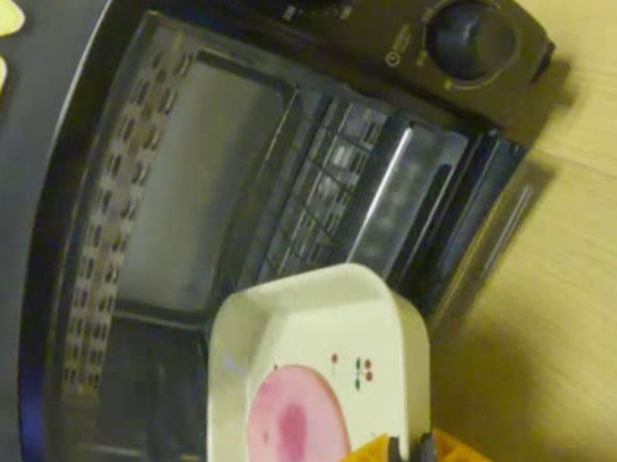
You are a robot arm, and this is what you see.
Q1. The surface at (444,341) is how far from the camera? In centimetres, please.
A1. 26 cm

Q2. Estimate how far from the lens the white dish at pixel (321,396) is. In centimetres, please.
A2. 20 cm

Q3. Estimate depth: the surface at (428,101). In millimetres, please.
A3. 192 mm

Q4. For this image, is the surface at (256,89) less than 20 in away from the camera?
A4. yes

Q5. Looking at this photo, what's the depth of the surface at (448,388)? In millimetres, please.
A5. 243 mm

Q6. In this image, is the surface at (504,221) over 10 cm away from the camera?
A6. yes

